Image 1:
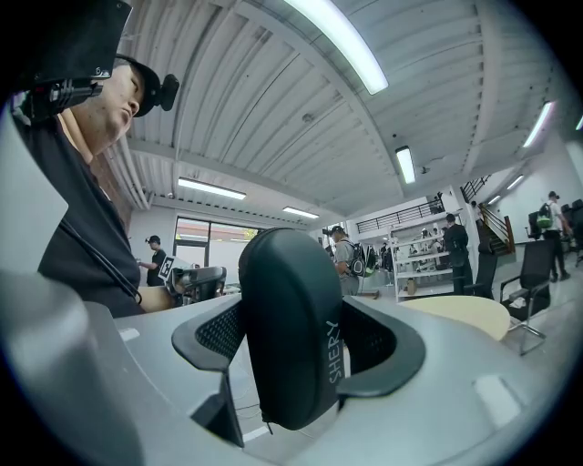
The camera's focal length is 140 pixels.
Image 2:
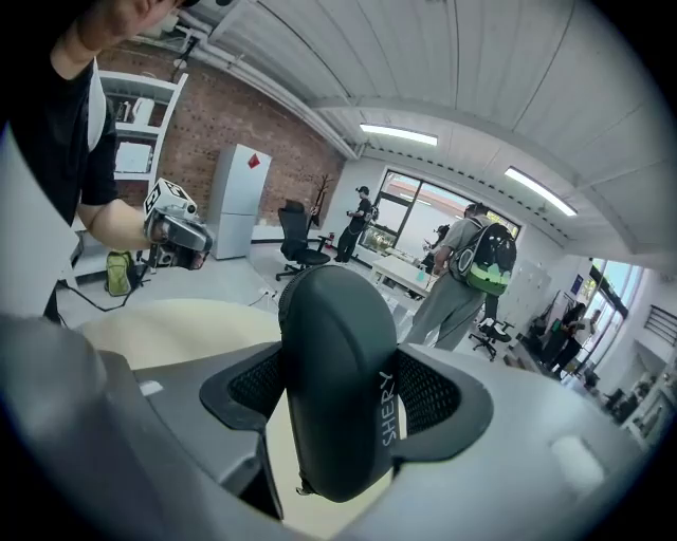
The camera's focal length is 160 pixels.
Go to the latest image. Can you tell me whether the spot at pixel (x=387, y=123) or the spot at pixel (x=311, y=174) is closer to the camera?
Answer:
The spot at pixel (x=387, y=123).
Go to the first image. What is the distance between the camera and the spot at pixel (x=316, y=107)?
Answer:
1.26 m.
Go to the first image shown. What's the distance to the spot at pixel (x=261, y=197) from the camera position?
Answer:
3.30 m.
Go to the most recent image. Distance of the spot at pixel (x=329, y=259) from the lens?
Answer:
2.25 m.
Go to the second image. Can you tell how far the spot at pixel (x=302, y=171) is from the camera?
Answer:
3.05 m.
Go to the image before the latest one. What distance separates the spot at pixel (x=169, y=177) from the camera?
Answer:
2.02 m.
